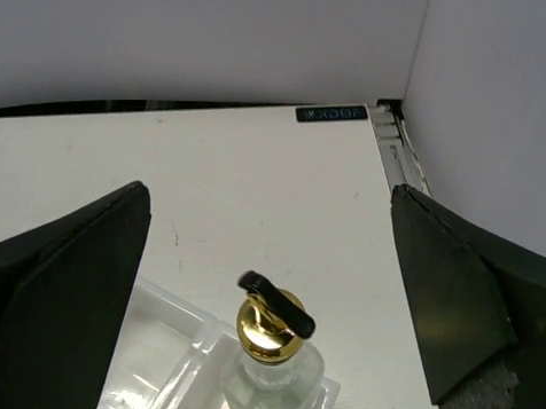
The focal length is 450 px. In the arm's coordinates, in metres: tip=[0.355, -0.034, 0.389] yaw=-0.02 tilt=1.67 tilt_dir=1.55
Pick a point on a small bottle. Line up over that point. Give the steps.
Small bottle: pixel (274, 371)
Going straight down, the gripper lands at: (274, 291)
Error right in the picture ≈ 0.000 m
Error up in the picture ≈ -0.012 m
Picture right, in the arm's axes = (cos(yaw), sin(yaw)) = (cos(-0.02), sin(-0.02)) = (1.000, -0.020)
Picture up, in the arm's axes = (-sin(yaw), cos(yaw)) = (0.020, 1.000)
Move = error right * picture right + error up * picture up = 0.000 * (1.000, -0.020) + (-0.012) * (0.020, 1.000) = (0.000, -0.012) m
Target = tip + move = (0.355, -0.034) + (0.000, -0.012) = (0.355, -0.046) m
Length of the move = sqrt(0.000^2 + (-0.012)^2) = 0.012 m
Lined up before the move (within 0.02 m)? 0.012 < 0.02, so yes
